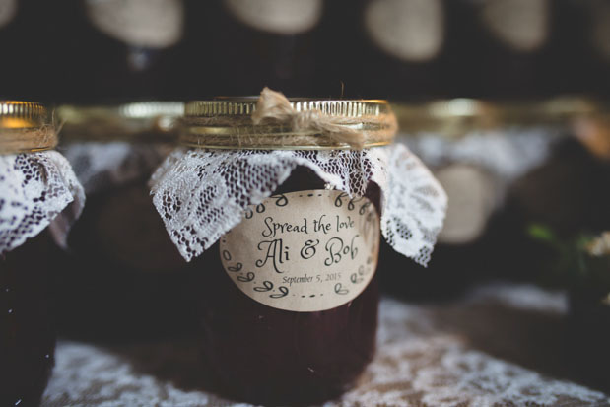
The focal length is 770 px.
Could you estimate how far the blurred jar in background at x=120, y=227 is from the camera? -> 32.6 cm
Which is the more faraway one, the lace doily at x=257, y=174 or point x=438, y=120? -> point x=438, y=120
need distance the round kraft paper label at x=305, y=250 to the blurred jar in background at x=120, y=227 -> 9.8 cm
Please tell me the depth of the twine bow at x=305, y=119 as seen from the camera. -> 25.4 cm
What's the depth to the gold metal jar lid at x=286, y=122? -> 25.6 cm
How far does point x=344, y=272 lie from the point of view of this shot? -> 27.4 cm
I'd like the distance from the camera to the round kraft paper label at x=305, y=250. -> 26.7 cm
